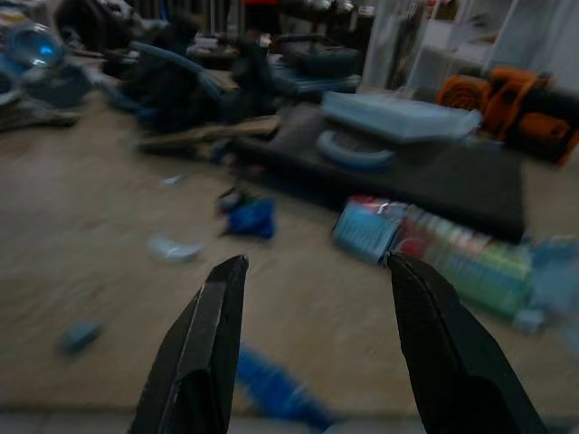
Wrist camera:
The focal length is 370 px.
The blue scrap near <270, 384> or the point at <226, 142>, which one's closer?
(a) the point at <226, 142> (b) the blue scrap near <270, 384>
(b)
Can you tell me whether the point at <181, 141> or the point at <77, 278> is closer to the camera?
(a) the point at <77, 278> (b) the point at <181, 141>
(a)
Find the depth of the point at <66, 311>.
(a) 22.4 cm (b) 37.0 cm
(a)
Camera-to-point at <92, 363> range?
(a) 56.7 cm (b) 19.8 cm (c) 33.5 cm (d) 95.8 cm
(b)
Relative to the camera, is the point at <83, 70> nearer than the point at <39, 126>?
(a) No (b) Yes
(a)
